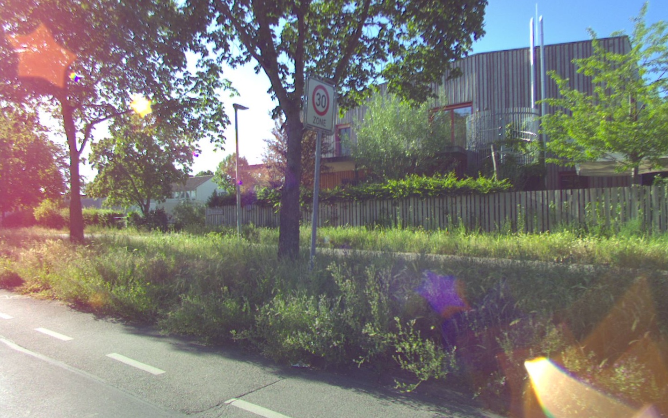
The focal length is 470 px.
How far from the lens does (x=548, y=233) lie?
525 inches

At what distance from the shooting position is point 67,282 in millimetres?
8183

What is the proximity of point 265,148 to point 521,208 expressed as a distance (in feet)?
34.5

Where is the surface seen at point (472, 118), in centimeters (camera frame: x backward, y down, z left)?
(-2279, -416, -646)

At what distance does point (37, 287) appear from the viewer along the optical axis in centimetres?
876

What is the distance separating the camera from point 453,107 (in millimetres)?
23574

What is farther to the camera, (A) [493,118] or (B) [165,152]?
(B) [165,152]

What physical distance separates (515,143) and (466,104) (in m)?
4.66

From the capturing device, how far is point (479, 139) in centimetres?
2270

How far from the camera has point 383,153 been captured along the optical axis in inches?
788

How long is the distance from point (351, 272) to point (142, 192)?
27334 millimetres

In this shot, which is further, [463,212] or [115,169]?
[115,169]

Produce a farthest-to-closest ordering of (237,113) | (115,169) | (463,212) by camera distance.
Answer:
(115,169), (463,212), (237,113)

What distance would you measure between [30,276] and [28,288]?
0.56 m

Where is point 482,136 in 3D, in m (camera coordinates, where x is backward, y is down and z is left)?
(-22.54, -3.28, -6.83)

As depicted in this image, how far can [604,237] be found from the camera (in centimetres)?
1261

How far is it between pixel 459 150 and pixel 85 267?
15.4 metres

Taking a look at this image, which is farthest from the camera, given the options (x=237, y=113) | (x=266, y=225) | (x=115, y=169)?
(x=115, y=169)

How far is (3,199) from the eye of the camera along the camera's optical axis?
1745 inches

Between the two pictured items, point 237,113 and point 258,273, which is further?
point 237,113

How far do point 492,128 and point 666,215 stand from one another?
9895 millimetres

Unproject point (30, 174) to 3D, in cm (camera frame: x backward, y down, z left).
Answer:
(-4655, -352, 3232)

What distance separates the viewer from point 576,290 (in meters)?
4.71
